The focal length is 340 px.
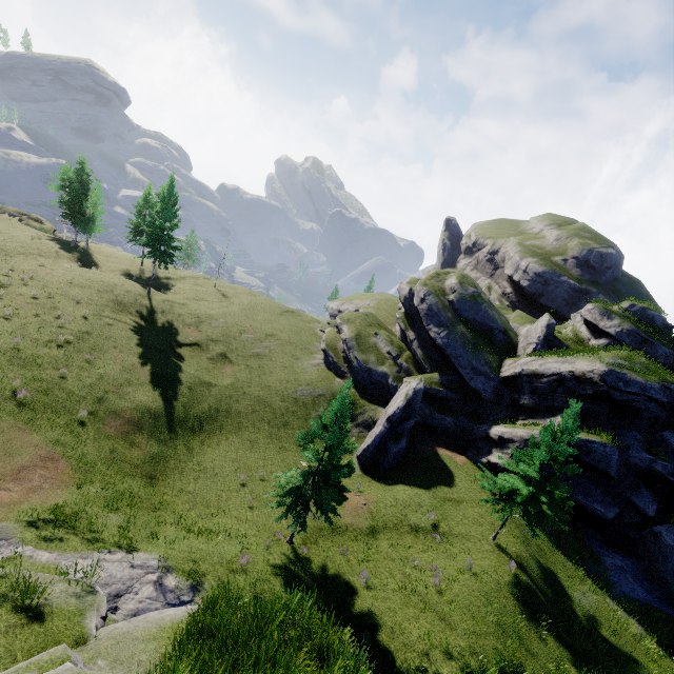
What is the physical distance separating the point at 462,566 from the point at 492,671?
5.73 meters

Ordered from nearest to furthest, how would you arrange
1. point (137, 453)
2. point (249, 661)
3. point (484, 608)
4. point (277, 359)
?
point (249, 661) → point (484, 608) → point (137, 453) → point (277, 359)

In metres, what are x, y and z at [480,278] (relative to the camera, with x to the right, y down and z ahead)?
(26.74, -10.87, 62.69)

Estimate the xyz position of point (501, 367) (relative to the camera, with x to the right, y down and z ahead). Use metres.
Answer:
(15.68, 2.86, 32.06)

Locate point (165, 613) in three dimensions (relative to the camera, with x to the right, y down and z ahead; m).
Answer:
(-4.41, 7.12, 8.68)

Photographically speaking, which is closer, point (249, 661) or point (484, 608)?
point (249, 661)

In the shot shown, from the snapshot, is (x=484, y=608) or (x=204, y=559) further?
(x=484, y=608)

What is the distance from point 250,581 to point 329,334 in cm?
3145

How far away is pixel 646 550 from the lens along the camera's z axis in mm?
24578

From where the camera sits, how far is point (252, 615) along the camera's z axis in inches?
299

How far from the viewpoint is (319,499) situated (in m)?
17.3

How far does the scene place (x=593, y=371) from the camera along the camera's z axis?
23234mm

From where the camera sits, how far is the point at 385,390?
38031 millimetres

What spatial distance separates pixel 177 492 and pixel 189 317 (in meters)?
25.8

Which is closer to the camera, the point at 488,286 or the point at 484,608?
the point at 484,608

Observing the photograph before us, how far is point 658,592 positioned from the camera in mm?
22500

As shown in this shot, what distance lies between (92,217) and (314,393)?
4567cm

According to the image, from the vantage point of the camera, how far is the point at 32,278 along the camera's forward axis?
115ft

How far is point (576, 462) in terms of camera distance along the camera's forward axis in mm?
23625

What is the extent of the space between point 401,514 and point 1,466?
2317cm

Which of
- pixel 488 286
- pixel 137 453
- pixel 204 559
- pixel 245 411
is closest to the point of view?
pixel 204 559

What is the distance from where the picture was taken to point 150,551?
1497 centimetres

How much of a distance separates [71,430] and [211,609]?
63.1ft
